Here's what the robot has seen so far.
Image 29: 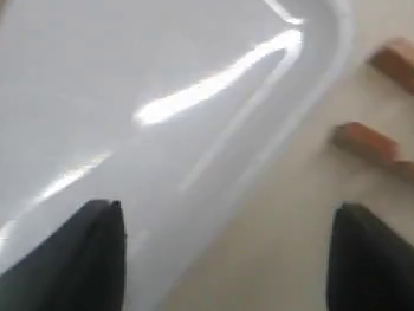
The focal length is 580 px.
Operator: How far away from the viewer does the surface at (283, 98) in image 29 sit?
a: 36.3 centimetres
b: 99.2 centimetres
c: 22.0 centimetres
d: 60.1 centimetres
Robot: c
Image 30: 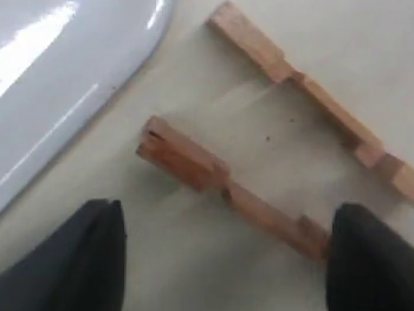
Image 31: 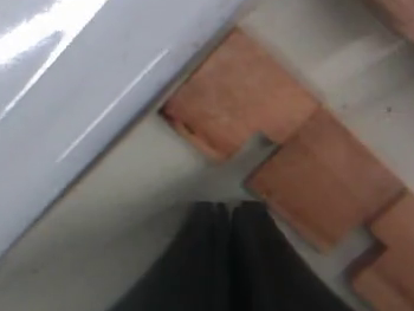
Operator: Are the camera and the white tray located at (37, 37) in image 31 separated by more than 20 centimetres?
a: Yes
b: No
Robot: b
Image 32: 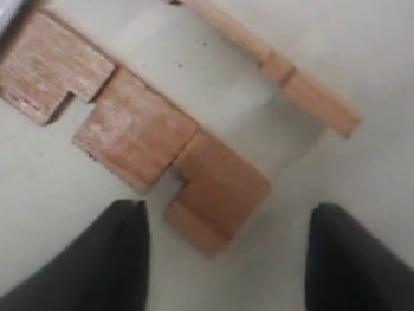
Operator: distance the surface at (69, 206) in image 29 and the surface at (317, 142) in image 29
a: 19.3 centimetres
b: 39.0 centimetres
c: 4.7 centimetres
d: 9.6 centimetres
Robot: d
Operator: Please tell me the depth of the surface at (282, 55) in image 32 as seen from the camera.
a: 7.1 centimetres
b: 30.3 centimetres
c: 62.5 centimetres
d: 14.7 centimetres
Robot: d
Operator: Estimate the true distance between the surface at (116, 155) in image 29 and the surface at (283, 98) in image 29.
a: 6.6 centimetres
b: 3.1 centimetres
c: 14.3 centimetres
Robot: a
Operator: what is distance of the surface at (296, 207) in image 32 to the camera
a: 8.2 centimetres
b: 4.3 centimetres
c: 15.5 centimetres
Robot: c
